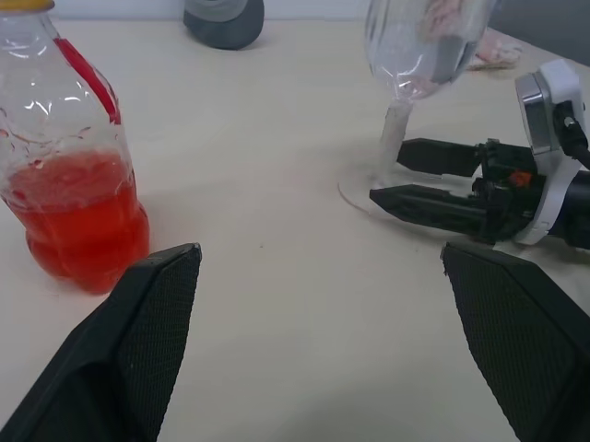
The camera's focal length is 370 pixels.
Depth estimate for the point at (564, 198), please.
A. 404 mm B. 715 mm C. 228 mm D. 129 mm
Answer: C
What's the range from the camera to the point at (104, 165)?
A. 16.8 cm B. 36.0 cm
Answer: A
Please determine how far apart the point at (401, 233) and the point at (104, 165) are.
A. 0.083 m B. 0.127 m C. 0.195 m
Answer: C
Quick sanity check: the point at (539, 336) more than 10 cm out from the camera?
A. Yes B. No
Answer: B
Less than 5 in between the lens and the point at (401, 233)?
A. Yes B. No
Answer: B
